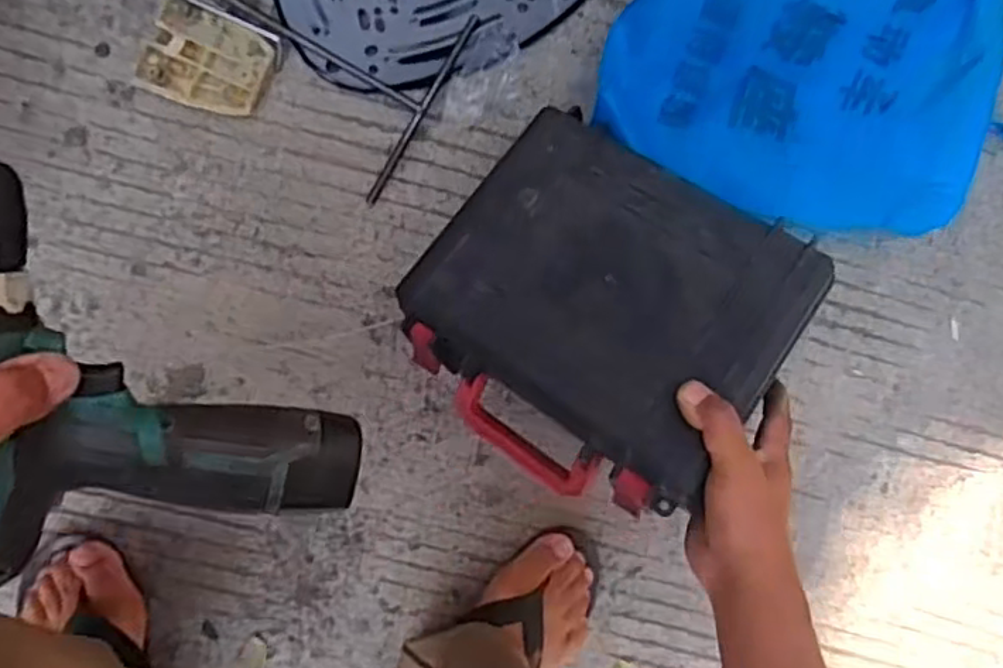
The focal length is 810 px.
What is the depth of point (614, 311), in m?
0.587
